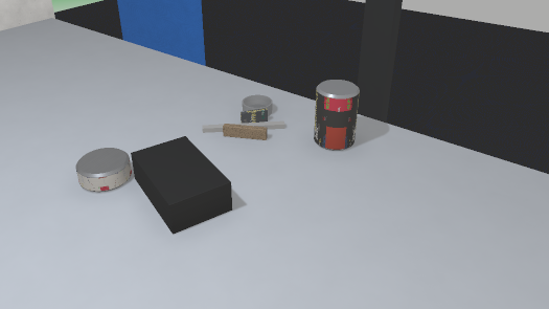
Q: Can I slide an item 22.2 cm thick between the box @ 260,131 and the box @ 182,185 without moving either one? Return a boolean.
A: false
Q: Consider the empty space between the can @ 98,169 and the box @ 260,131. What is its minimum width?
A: 18.6 cm
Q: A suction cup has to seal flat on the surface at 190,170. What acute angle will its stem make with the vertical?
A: 0°
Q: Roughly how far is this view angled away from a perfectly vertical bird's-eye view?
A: 57°
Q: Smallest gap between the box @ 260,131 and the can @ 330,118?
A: 8.7 cm
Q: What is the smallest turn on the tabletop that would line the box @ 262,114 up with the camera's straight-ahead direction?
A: 73°
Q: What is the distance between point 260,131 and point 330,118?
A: 13.6 cm
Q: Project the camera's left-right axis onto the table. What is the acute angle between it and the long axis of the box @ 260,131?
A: 10°
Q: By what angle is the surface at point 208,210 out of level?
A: 90°
